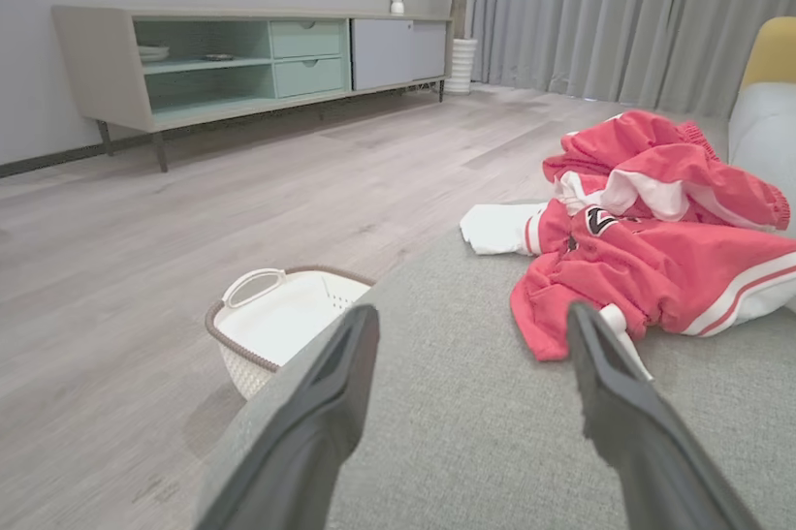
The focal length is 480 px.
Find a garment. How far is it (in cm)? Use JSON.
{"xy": [664, 257], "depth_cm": 31.5}
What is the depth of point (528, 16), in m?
3.824
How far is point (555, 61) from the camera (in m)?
3.873
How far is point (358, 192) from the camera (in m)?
1.619
